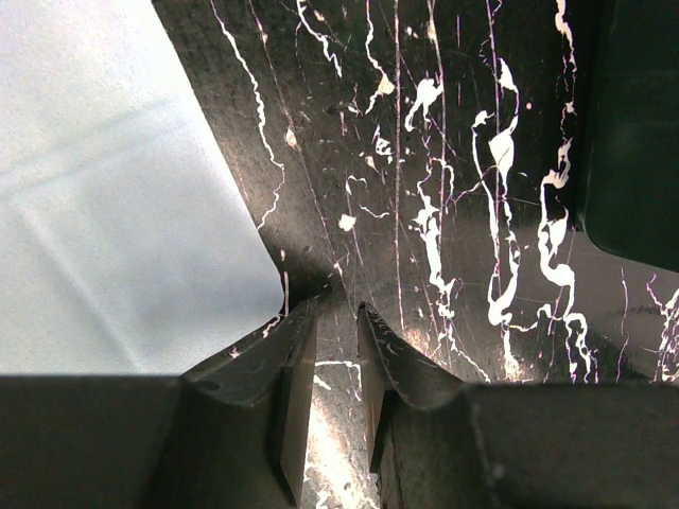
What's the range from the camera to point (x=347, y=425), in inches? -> Depth: 7.0 inches.
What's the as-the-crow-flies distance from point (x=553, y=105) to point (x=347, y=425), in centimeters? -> My estimate is 16.9 centimeters.
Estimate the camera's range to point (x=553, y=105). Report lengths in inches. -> That's 7.3 inches.
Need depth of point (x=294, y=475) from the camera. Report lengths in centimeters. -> 9.6 centimeters.
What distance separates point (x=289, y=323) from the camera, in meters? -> I'd say 0.118 meters.
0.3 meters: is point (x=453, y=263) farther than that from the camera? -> no
